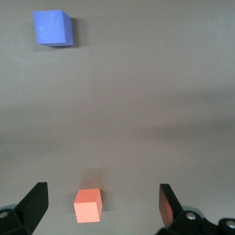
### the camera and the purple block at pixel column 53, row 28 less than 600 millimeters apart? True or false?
True

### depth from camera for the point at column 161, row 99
Depth: 470 millimeters.

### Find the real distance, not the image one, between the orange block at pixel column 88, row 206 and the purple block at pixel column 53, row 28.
Straight line: 430 millimeters.

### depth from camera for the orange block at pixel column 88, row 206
That's 493 millimeters.

